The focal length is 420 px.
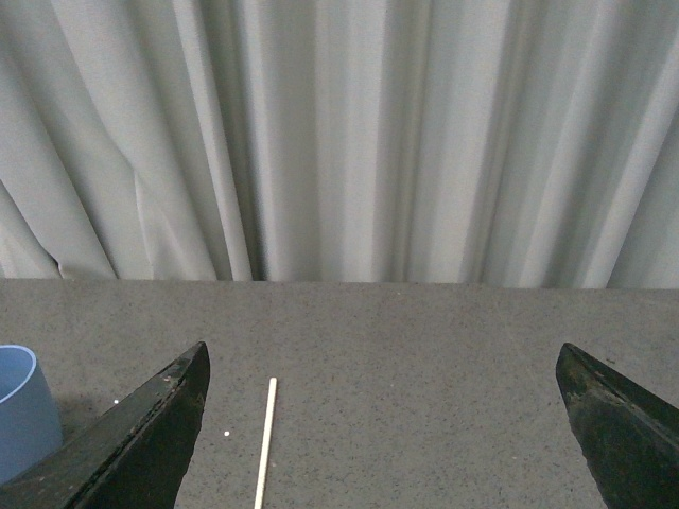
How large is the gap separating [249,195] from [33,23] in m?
0.31

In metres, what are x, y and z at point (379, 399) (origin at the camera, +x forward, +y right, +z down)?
(0.446, 0.041, 0.148)

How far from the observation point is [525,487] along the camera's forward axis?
0.36 metres

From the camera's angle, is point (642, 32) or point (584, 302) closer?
point (642, 32)

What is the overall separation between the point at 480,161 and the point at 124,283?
53.9cm

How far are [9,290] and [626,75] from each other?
89.4 cm

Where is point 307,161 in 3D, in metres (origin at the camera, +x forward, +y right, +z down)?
(0.594, -0.047, -0.138)

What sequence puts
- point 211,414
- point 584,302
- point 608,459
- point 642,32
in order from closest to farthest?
point 608,459 < point 211,414 < point 642,32 < point 584,302

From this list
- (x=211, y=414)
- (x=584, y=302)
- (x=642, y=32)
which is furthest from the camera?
(x=584, y=302)

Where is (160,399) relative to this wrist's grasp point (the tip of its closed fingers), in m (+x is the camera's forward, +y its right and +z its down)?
(-0.025, -0.040, 0.003)

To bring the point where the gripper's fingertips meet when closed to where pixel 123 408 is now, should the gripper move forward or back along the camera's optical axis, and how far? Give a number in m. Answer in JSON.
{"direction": "back", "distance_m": 0.027}

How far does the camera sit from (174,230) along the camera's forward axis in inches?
23.46

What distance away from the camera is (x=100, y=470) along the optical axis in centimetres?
6.1

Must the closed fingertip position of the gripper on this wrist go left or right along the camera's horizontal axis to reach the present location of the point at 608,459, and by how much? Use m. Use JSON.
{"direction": "right", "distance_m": 0.044}

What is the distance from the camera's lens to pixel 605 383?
85mm

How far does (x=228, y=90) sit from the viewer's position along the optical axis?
53.6cm

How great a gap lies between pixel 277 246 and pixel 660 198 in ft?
1.80

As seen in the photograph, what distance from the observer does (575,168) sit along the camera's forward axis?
0.55 metres

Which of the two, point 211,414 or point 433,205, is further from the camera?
point 433,205

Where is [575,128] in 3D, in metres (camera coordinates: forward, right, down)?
(0.519, 0.292, -0.162)

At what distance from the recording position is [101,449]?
6.4cm

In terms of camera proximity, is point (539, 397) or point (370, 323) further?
point (370, 323)

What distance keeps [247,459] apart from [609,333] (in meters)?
0.47

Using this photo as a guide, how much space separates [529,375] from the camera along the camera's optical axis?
47.6 cm

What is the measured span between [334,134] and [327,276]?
24.0 cm

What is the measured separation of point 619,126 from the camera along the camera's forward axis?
55.1cm

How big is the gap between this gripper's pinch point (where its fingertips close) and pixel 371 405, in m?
0.36
